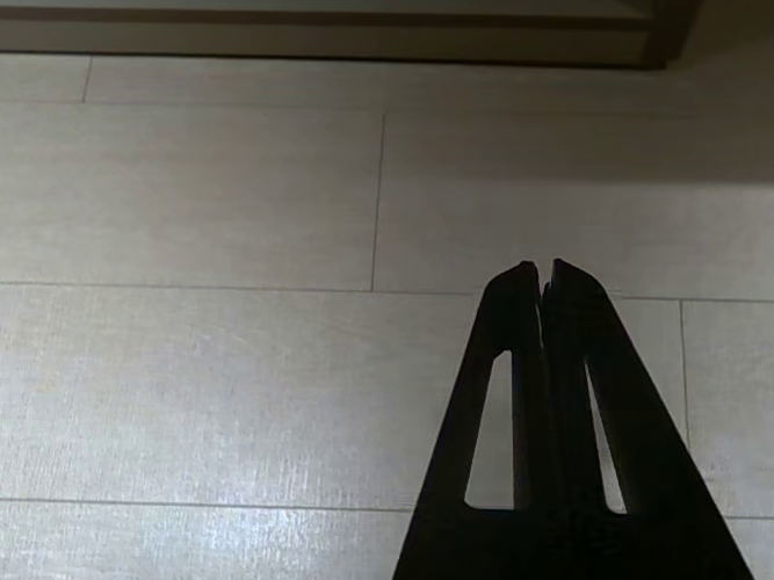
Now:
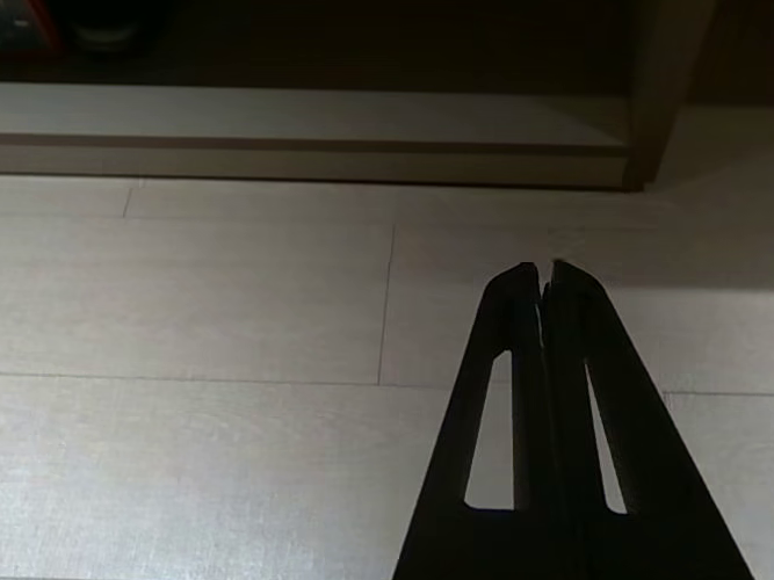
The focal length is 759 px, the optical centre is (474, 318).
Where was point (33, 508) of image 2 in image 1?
[11, 427]
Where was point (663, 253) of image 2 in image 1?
[685, 142]
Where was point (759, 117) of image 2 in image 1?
out of view
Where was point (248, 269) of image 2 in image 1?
[225, 162]
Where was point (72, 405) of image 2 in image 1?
[43, 316]
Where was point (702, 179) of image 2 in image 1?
[732, 54]
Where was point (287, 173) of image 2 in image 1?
[263, 49]
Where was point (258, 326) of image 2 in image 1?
[238, 227]
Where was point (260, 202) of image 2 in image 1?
[235, 83]
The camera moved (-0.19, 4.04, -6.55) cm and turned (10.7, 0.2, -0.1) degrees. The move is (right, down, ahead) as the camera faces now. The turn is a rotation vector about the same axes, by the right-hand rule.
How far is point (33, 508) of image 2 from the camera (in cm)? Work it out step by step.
Same point in image 1: (11, 427)
Lens distortion: small
Corrected for the turn = (11, 427) rotated by (-10.7, -0.2, 0.1) degrees = (-14, 577)
Disparity in y = 577 - 508 = 69 px
Pixels from centre = 577 - 318 = 259 px
Depth = (focal length · move down - pixels from centre · move ahead) / disparity = (759 · 4.04 - 259 · (-6.55)) / 69 = (3066.36 - (-1696.45)) / 69 = 4762.81 / 69 = 69.0 cm
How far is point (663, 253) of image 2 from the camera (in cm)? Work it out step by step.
Same point in image 1: (685, 142)
Lens distortion: small
Corrected for the turn = (685, 142) rotated by (-10.7, -0.2, 0.1) degrees = (677, 287)
Disparity in y = 287 - 253 = 34 px
Pixels from centre = 287 - 318 = -31 px
Depth = (focal length · move down - pixels from centre · move ahead) / disparity = (759 · 4.04 - (-31) · (-6.55)) / 34 = (3066.36 - 203.05) / 34 = 2863.31 / 34 = 84.2 cm
